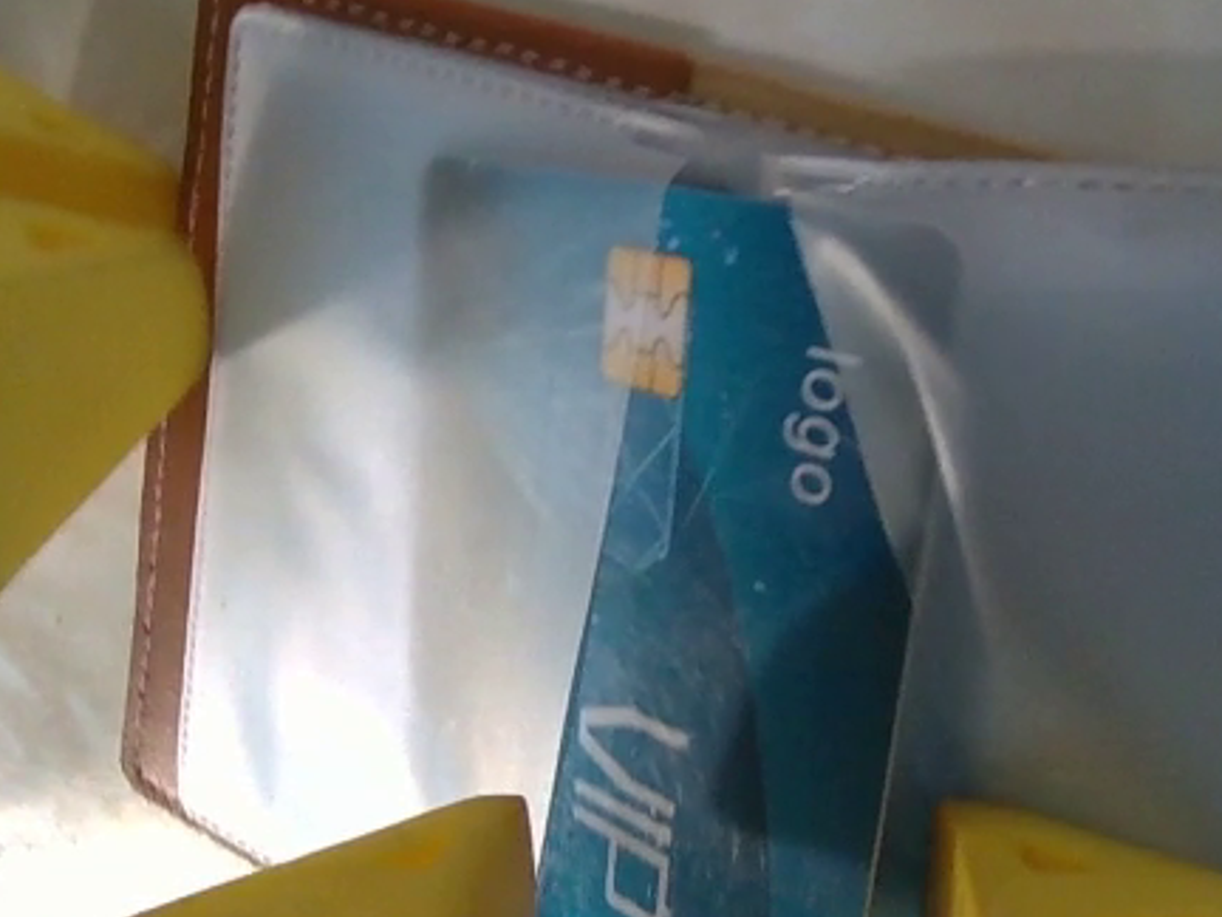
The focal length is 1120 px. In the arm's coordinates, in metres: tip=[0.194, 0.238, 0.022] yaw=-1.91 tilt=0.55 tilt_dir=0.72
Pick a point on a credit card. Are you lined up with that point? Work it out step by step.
Credit card: pixel (728, 677)
Where the gripper would land: (740, 848)
Gap right in the image ≈ -0.001 m
Gap up in the image ≈ 0.015 m
Image right, in the arm's axes = (cos(yaw), sin(yaw)) = (cos(-1.91), sin(-1.91)) = (-0.333, -0.943)
Image up, in the arm's axes = (-sin(yaw), cos(yaw)) = (0.943, -0.333)
Move = gap right · image right + gap up · image up = -0.001 · (-0.333, -0.943) + 0.015 · (0.943, -0.333) = (0.014, -0.004) m
Goal = tip + move = (0.194, 0.238) + (0.014, -0.004) = (0.208, 0.234) m
Distance to move = √(0.014² + (-0.004)²) = 0.015 m
Lined up (within 0.02 m)? 0.015 < 0.02, so yes
